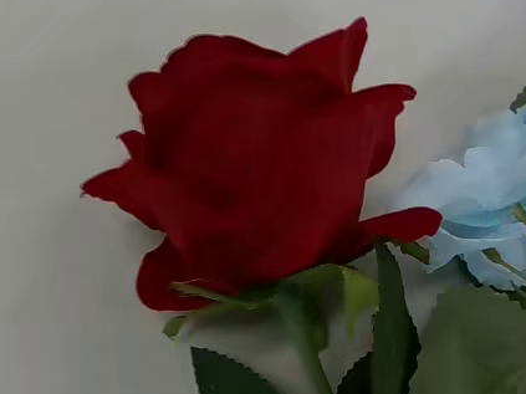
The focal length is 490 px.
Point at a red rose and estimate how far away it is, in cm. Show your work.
Location: (239, 164)
Edge pixels: (217, 36), (289, 273)
Span in the image = √((289 - 217)² + (273 - 36)²) = 248 px
Actual span ≈ 5.6 cm
Distance from the camera = focal length × actual span / span in the image = 490 × 5.6 / 248 = 11.1 cm
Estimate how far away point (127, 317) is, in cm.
15.6
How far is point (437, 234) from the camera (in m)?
0.151
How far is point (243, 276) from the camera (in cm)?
12.3
